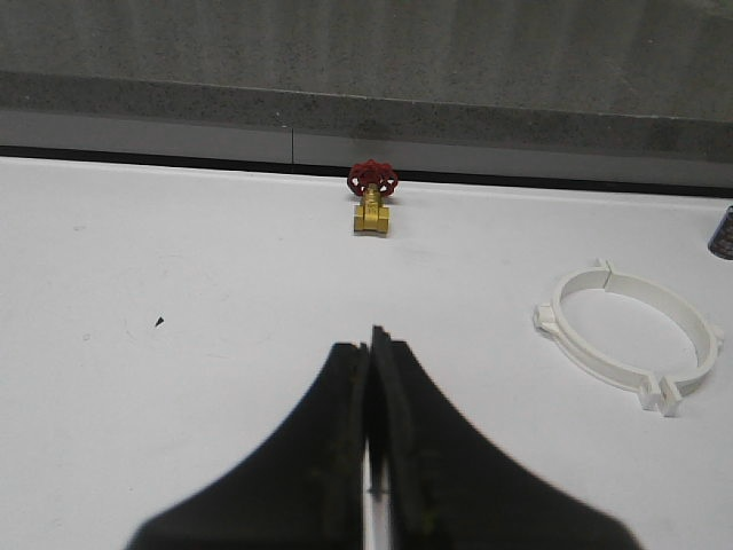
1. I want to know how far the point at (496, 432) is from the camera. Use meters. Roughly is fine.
About 0.39 m
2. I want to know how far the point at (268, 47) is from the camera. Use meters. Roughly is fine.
About 0.64 m
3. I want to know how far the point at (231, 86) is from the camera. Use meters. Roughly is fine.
About 0.56 m
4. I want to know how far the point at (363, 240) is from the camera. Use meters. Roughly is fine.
About 0.54 m
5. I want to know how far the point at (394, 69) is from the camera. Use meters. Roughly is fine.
About 0.63 m
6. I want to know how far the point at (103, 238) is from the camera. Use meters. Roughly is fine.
About 0.51 m
